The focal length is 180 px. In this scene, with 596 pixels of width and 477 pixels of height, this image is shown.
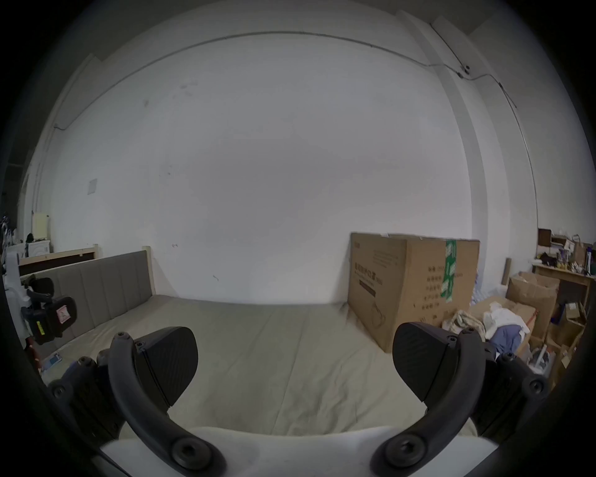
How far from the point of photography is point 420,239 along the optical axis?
55.5 cm

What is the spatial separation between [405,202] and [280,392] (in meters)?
1.354

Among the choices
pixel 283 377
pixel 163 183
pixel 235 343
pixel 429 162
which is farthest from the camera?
pixel 429 162

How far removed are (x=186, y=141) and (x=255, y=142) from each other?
564 mm

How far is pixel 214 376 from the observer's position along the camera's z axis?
445 millimetres

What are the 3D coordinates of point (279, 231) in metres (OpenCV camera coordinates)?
(-0.122, -0.046, 1.119)

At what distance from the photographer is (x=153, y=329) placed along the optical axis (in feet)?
2.057

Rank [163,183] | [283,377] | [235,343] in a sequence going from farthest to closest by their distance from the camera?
[163,183], [235,343], [283,377]

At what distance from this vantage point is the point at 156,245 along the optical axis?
1074 mm

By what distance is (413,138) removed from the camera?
1.110 m

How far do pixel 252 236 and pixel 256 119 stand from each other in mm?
838

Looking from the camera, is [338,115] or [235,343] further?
[338,115]

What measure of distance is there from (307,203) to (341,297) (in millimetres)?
689

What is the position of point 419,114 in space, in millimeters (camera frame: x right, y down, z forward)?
(1106, -1140, 1094)

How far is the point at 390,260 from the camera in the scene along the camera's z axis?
661 mm

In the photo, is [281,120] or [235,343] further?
[281,120]

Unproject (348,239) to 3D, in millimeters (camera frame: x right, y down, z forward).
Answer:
(332, 4, 1147)

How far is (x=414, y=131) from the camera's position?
1105 mm

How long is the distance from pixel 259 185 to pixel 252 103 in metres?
0.672

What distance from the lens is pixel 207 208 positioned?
1.082 metres

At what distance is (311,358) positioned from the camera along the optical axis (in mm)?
596

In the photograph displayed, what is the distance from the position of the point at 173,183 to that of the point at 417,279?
1.571 metres
